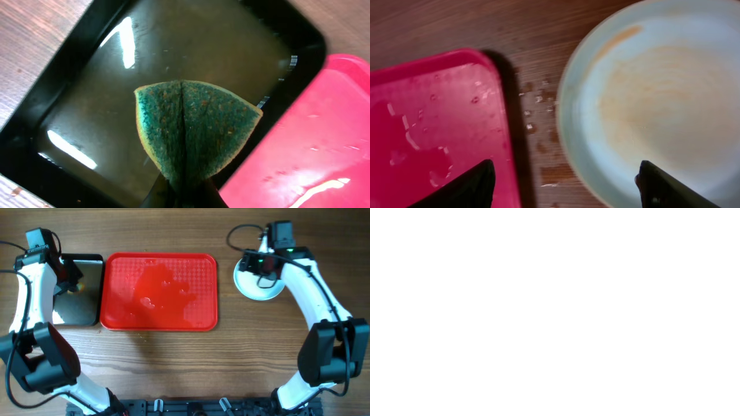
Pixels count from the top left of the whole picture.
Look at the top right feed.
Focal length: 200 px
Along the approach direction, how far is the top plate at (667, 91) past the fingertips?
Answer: The top plate at (667, 91) lies ahead of the gripper tips, along the gripper axis, by 9.9 cm.
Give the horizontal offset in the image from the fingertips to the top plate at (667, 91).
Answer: The lateral shift required before the jaws line up with the top plate at (667, 91) is 9.3 cm to the right.
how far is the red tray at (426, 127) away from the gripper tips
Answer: The red tray at (426, 127) lies roughly 24.9 cm from the fingertips.
